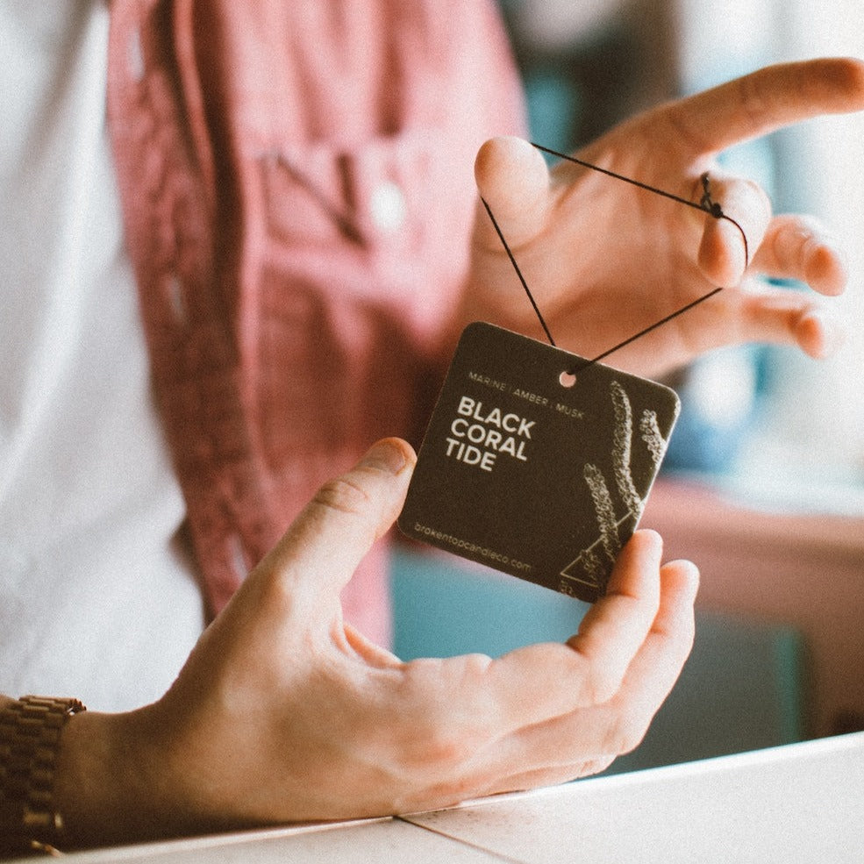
Operator: Tell me which of pixel [41, 622] and the black air freshener card @ [536, 460] sits nearer to the lens. Reply in plain English.
Robot: Comparing how far pixel [41, 622] and the black air freshener card @ [536, 460] are from the camera, the nearer is the black air freshener card @ [536, 460].
Operator: From where the camera is, is pixel [209, 648] the more distant one compared to pixel [152, 17]?
Robot: no
Operator: Quick one: depth of pixel [204, 514]? Reply in plain English.
Robot: Relative to the camera, pixel [204, 514] sits at a depth of 0.494 meters.
Operator: Measure the straight-line distance from the black air freshener card @ [536, 460] to pixel [204, 514]. Reply in plain English.
Robot: The vector from the black air freshener card @ [536, 460] to pixel [204, 514] has a length of 0.166 meters.
